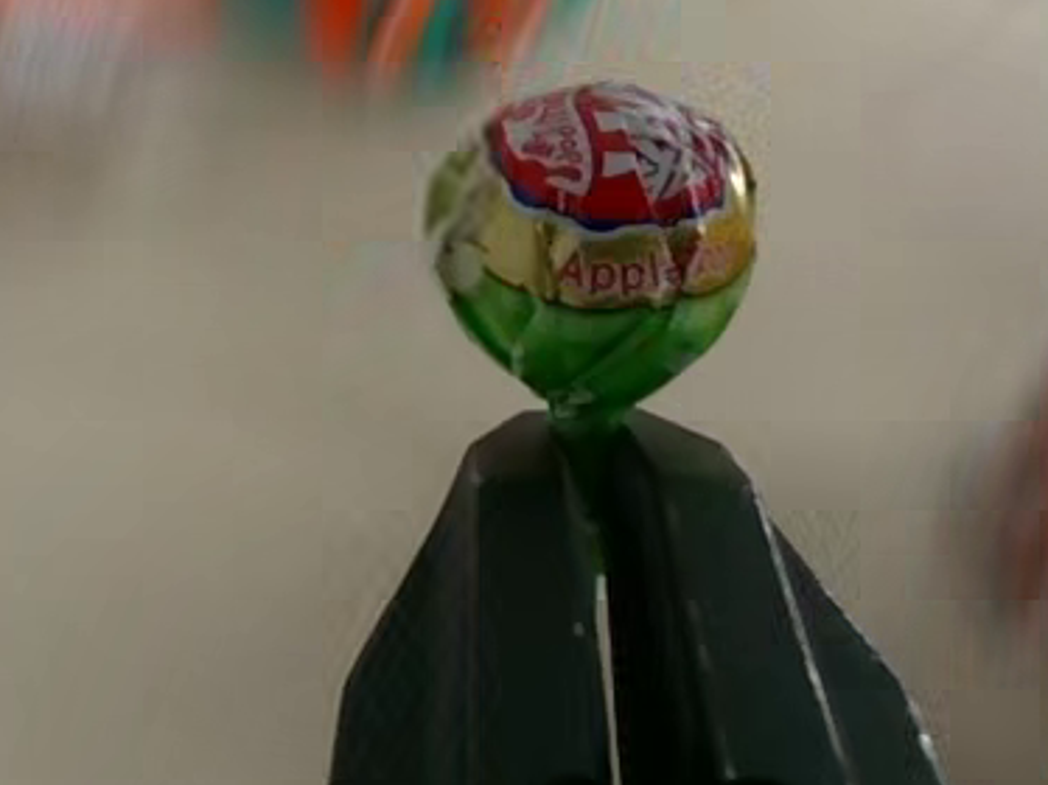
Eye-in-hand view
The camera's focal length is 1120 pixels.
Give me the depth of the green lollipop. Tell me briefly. Maybe 8.2cm.
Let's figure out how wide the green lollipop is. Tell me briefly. Around 2.7cm across.
